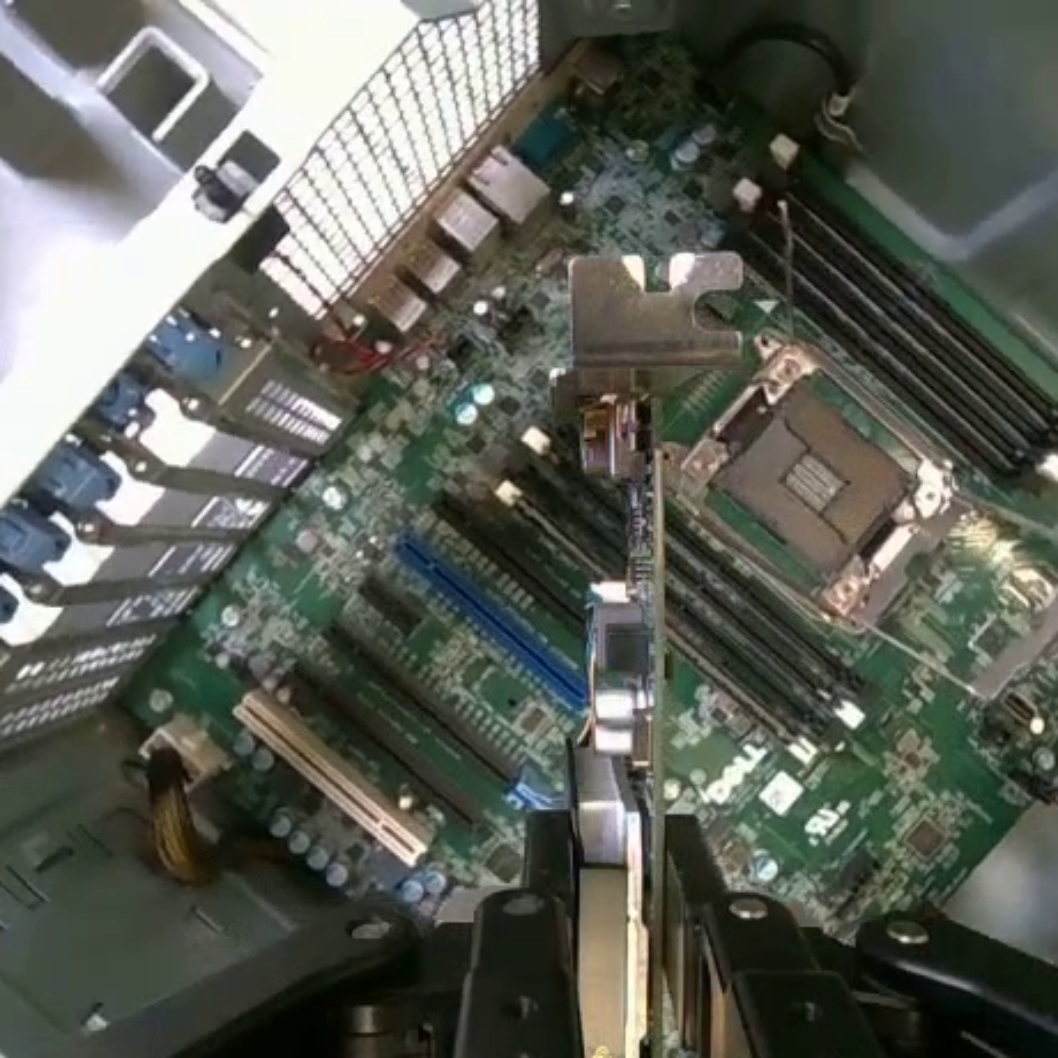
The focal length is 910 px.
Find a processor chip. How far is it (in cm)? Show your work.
Location: (815, 481)
Edge pixels: (760, 433), (875, 533)
Size in pixels = √((875 − 760)² + (533 − 433)²) = 152 px
True size ≈ 5.5 cm
Depth = focal length × true size / size in pixels = 910 × 5.5 / 152 = 32.9 cm
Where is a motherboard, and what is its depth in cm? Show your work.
Location: (932, 569)
Edge pixels: (380, 370), (986, 849)
Size in pixels = √((986 − 380)² + (849 − 370)²) = 772 px
True size ≈ 28.7 cm
Depth = focal length × true size / size in pixels = 910 × 28.7 / 772 = 33.8 cm
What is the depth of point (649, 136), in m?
0.33
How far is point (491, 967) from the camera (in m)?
0.09
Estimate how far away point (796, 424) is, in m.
0.33
